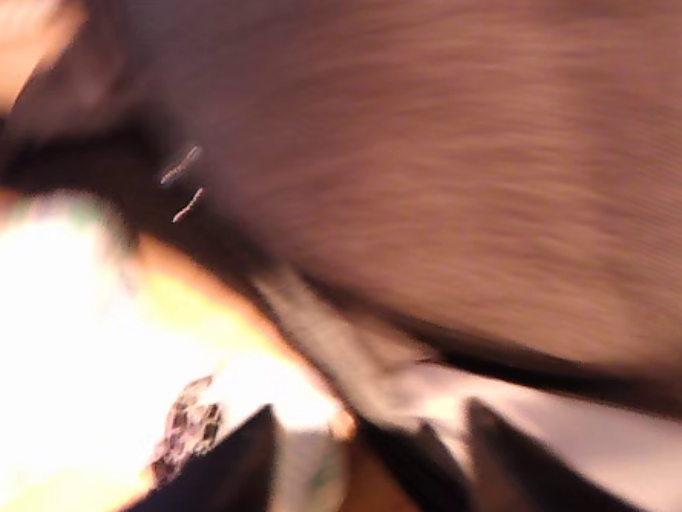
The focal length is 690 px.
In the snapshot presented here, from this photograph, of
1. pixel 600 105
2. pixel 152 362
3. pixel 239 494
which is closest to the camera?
pixel 239 494

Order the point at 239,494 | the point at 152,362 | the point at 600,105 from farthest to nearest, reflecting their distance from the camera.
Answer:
1. the point at 152,362
2. the point at 600,105
3. the point at 239,494

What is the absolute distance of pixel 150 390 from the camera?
0.28m

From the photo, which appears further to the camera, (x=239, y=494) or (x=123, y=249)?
(x=123, y=249)

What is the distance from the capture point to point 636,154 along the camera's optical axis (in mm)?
184

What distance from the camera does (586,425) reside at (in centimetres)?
22.3

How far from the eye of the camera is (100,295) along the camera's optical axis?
0.31m

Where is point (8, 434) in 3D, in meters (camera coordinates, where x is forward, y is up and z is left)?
(0.293, -0.075, 0.140)

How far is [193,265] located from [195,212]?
0.100 ft

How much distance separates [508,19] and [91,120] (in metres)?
0.27

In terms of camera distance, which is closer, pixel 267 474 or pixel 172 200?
pixel 267 474

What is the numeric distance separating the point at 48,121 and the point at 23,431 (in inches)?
7.00

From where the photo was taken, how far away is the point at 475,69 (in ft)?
0.61

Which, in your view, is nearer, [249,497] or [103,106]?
[249,497]

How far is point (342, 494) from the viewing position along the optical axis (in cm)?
26.7

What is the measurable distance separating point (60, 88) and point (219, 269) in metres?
0.16

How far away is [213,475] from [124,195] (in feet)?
0.92

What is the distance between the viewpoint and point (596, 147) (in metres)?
0.18

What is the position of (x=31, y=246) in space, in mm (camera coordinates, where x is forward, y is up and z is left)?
(331, 5, 147)

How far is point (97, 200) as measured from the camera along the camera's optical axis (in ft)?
1.17

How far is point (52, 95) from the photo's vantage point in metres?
0.40

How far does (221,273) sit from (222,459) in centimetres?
22.7

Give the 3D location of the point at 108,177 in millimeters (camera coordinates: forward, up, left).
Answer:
(364, 41, 121)
